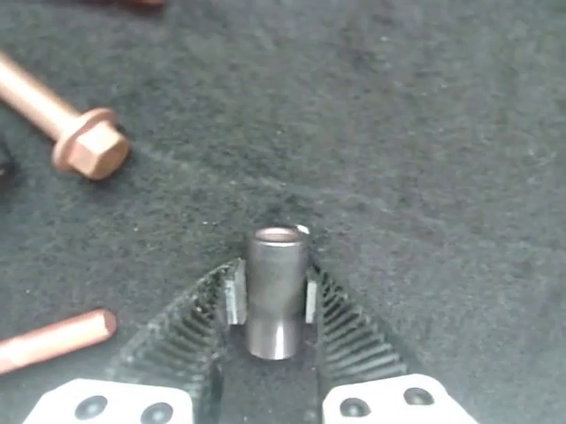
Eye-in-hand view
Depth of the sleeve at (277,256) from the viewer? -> ~11.0 cm.
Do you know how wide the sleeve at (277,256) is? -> ~1.6 cm.
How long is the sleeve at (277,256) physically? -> ~3.9 cm.
